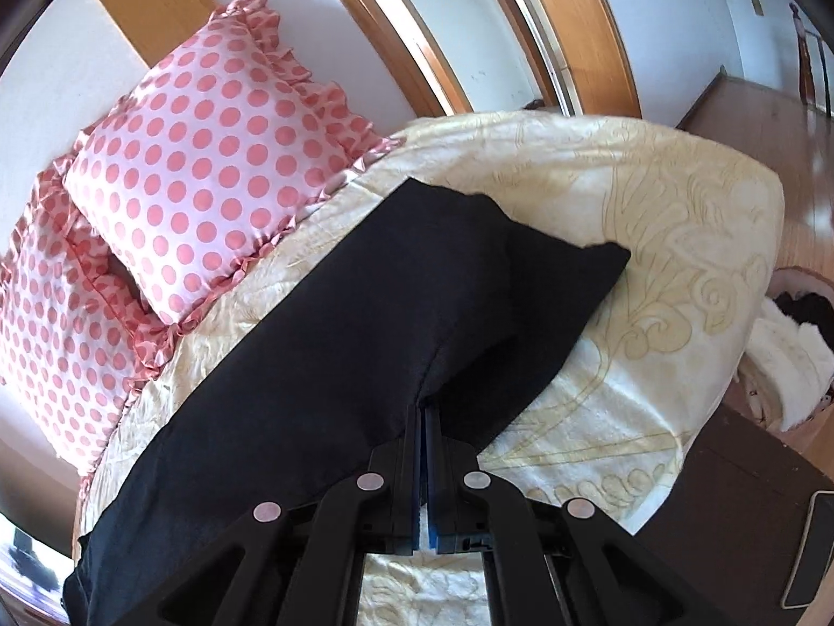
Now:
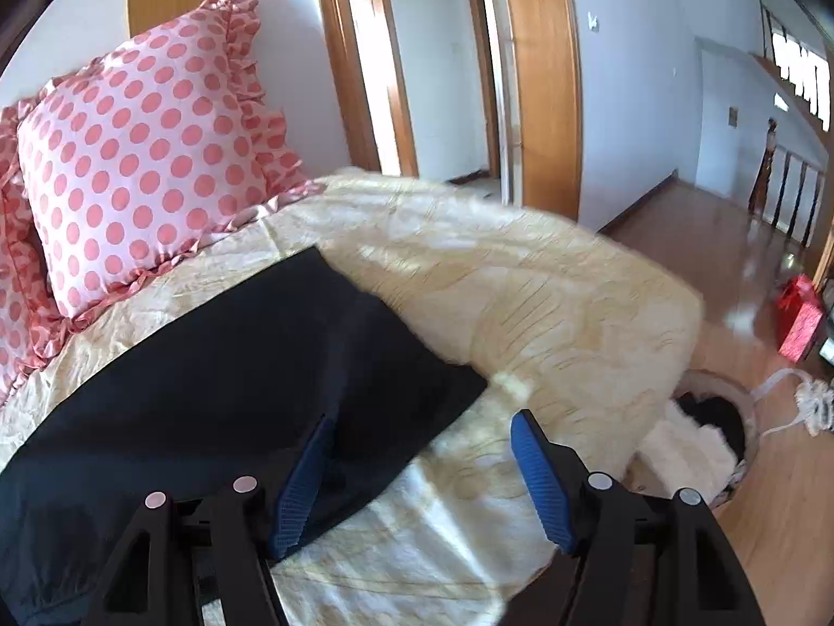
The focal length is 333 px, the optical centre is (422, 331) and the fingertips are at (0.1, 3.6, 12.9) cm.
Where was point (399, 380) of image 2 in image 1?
[551, 268]
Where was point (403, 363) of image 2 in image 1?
[547, 257]
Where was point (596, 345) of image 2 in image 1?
[706, 220]
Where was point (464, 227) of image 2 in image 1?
[557, 142]
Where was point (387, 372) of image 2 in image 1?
[537, 264]
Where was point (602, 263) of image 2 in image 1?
[689, 151]
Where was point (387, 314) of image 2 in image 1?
[515, 224]
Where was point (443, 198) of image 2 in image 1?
[526, 122]
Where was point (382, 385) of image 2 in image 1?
[537, 275]
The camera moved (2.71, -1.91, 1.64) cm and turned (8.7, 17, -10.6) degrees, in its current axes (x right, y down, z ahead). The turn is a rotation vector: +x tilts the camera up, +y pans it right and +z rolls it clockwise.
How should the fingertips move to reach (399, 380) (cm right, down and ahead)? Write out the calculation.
In image 1: (551, 268)
Lens distortion: too large to triangulate
Depth ≈ 13.8 cm
Right of the camera = (x - centre x) · depth / focal length = (399 - 422) · 13.8 / 333 = -1.0 cm
Down from the camera = (y - centre y) · depth / focal length = (380 - 331) · 13.8 / 333 = 2.0 cm
From the fingertips = (right, down, depth) - fingertips = (-1.0, 2.0, 13.8) - (0.1, 3.6, 12.9) = (-1.1, -1.6, 0.9) cm
Would closing now pinch that exact spot? maybe
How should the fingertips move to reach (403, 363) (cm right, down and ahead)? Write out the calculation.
In image 1: (547, 257)
Lens distortion: too large to triangulate
Depth ≈ 14.5 cm
Right of the camera = (x - centre x) · depth / focal length = (403 - 422) · 14.5 / 333 = -0.8 cm
Down from the camera = (y - centre y) · depth / focal length = (363 - 331) · 14.5 / 333 = 1.4 cm
From the fingertips = (right, down, depth) - fingertips = (-0.8, 1.4, 14.5) - (0.1, 3.6, 12.9) = (-0.9, -2.2, 1.6) cm
Would closing now pinch that exact spot? no
